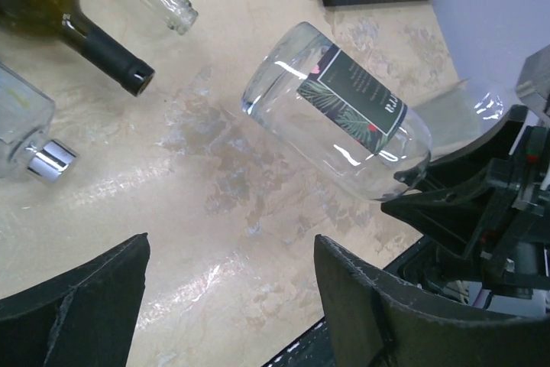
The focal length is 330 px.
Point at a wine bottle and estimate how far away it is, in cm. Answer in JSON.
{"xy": [37, 18], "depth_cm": 25.0}
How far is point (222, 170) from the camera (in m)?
0.375
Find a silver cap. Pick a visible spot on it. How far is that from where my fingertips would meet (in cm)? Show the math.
Where the fingertips would meet: pixel (231, 240), depth ~ 14.8 cm
Silver cap: pixel (53, 160), depth ~ 24.2 cm
Forward = object depth - fingertip depth = 24.2 - 14.8 = 9.4 cm
Right of the fingertips ~ -13.7 cm
Down from the fingertips ~ -4.4 cm
Distance = sqrt(forward**2 + right**2 + down**2) = sqrt(9.4**2 + (-13.7)**2 + (-4.4)**2) = 17.2 cm
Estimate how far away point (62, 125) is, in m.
0.304
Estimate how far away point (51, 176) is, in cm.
24.3
